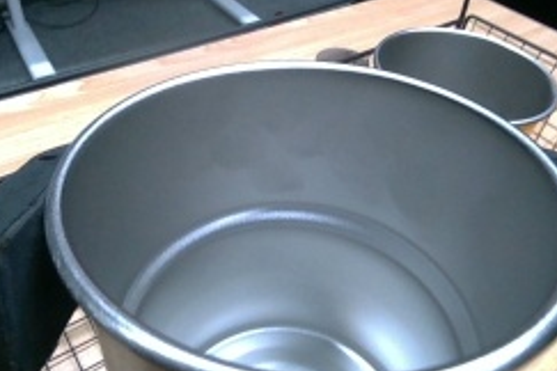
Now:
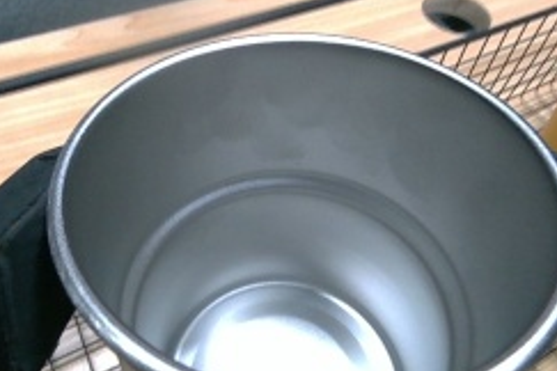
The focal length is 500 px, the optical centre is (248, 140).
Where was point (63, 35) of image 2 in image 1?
[28, 98]
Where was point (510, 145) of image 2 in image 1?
on the gripper
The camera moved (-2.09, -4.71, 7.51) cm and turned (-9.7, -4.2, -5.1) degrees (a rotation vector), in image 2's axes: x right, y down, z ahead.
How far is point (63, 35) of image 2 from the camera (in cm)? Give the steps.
Match in image 1: (28, 98)
Lens distortion: small
Without the rotation = (28, 98) rotated by (9.7, 4.2, 5.1) degrees = (73, -5)
Disparity in y = -5 - 35 = -40 px
Pixels from centre = -5 - 140 = -145 px
Depth = (focal length * move down - pixels from centre * move ahead) / disparity = (500 * (-4.71) - (-145) * 7.51) / (-40) = (-2355 - (-1088.95)) / (-40) = -1266.05 / (-40) = 31.7 cm
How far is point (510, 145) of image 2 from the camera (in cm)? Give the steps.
Match in image 1: it moves with the camera, so can't triangulate
Depth by eye ~ 8.4 cm
